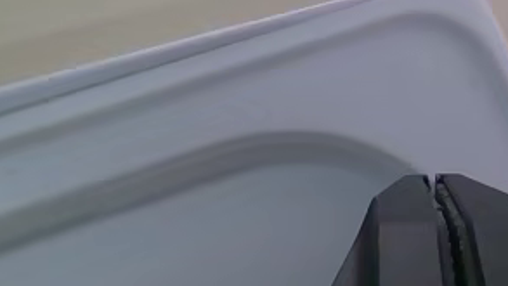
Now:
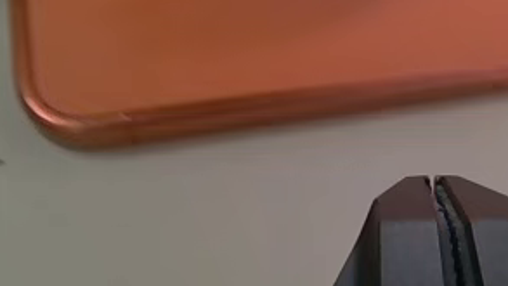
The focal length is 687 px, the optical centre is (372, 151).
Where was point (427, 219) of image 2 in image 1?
on the gripper
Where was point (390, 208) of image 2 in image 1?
on the gripper
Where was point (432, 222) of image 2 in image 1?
on the gripper
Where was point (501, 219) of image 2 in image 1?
on the gripper
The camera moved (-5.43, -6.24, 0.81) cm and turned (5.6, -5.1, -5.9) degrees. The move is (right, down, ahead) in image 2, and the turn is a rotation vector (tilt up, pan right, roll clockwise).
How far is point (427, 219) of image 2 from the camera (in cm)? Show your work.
In image 1: it moves with the camera, so can't triangulate
Depth ≈ 7.7 cm
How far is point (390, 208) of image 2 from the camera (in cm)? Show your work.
In image 1: it moves with the camera, so can't triangulate
Depth ≈ 8.0 cm
